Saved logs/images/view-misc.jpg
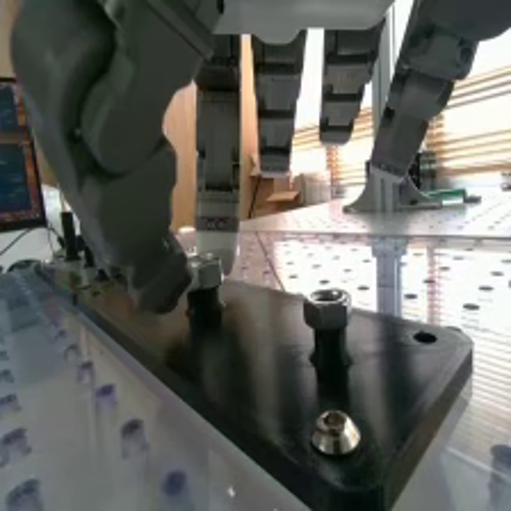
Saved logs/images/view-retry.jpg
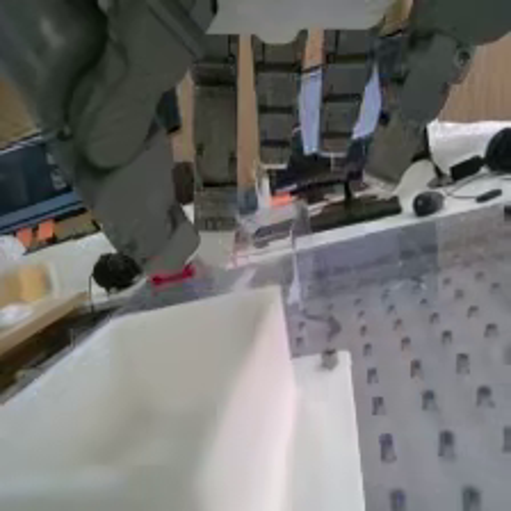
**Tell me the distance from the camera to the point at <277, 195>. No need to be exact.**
1.16 m

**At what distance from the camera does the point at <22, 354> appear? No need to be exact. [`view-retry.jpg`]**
0.86 m

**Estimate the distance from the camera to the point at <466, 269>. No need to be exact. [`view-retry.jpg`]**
0.27 m

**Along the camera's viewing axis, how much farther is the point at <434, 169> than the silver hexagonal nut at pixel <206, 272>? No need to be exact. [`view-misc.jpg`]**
2.20 m

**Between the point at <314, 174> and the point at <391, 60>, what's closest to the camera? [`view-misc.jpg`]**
the point at <391, 60>

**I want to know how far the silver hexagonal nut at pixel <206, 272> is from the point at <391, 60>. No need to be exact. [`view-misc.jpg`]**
0.45 m

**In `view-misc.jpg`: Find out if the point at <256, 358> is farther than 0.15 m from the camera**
no

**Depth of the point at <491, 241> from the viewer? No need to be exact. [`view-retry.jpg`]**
0.32 m

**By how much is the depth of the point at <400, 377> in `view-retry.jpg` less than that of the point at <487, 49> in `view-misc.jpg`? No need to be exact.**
1.90 m

